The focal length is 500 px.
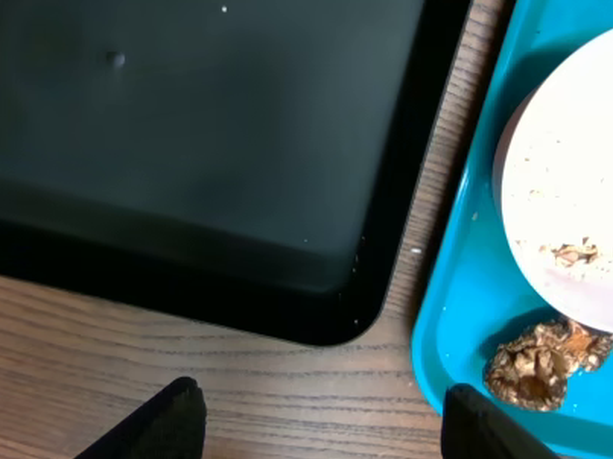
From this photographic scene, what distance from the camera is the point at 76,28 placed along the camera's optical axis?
21.4 centimetres

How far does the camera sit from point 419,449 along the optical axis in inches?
10.18

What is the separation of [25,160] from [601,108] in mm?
255

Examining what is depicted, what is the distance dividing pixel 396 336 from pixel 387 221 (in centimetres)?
6.3

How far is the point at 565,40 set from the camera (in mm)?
210

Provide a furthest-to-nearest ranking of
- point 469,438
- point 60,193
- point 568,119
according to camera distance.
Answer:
point 60,193, point 568,119, point 469,438

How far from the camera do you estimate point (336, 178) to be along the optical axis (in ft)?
0.741

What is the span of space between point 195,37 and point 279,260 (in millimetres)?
106

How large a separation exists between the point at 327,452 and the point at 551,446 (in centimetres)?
11.2

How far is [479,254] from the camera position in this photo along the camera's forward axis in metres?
0.232

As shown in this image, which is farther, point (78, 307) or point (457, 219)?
point (78, 307)

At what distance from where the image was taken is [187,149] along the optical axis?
0.736ft

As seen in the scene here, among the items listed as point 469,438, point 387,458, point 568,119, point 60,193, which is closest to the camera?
point 469,438

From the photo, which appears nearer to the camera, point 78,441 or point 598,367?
point 598,367

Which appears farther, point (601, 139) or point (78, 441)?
point (78, 441)

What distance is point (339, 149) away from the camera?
223 mm

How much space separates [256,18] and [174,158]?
0.232 ft

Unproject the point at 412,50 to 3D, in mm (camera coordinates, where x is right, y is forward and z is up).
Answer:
(46, 213, 78)

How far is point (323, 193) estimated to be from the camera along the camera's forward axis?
0.227 m

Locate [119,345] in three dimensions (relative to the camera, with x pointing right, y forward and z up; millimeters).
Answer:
(-93, 249, -58)

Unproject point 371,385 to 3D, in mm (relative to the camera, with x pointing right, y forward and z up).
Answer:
(34, 251, -80)

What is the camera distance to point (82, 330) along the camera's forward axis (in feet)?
0.811

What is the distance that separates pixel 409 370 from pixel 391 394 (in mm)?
16
